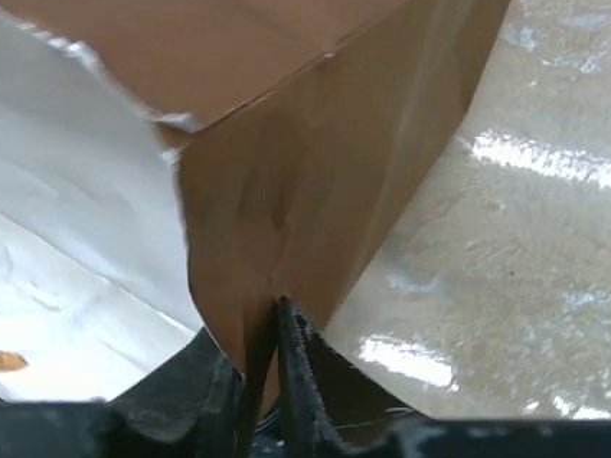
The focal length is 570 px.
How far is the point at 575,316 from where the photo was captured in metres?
0.313

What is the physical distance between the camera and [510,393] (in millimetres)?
321

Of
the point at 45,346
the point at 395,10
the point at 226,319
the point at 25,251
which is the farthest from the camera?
the point at 25,251

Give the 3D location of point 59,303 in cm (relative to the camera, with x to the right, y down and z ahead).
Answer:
(-8.5, 2.6, 19.0)

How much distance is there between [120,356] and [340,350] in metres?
0.190

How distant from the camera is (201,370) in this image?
0.093 metres

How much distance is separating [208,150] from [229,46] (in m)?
0.030

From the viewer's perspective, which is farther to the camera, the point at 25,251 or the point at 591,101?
the point at 591,101

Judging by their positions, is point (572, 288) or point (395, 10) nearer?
point (395, 10)

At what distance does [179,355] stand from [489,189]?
0.264m

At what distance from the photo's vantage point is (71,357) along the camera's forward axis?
0.177 meters

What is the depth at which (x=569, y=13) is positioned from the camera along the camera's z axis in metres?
0.318

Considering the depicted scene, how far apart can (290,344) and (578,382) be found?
260 mm

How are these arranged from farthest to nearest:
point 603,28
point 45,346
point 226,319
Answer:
point 603,28 > point 45,346 > point 226,319

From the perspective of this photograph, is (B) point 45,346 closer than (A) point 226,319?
No

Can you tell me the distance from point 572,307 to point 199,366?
273 millimetres

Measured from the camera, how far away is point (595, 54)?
1.031 feet

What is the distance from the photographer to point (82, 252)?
0.207 m

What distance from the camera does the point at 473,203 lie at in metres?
0.330

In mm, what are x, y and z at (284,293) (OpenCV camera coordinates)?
(-5, 16, 137)

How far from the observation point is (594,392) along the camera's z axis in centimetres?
31.0

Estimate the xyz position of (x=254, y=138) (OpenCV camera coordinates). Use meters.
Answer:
(-0.009, -0.015, 0.095)

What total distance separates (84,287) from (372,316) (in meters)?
0.192
